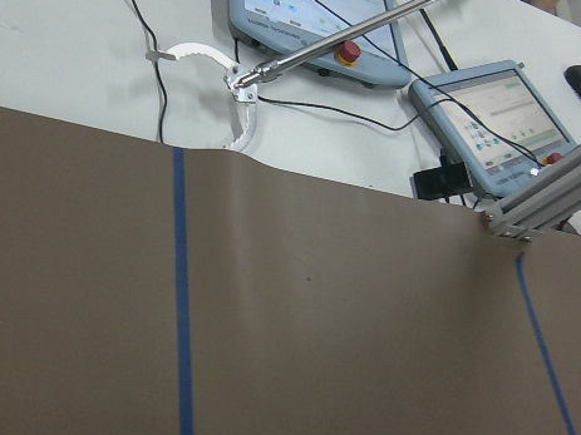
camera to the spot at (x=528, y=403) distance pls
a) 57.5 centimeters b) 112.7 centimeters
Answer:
a
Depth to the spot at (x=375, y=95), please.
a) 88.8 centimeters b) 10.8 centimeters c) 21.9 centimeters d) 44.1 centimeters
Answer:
a
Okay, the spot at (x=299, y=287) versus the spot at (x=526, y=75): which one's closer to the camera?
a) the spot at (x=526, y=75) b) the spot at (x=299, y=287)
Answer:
b
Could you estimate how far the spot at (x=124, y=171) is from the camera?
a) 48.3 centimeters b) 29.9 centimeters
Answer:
a
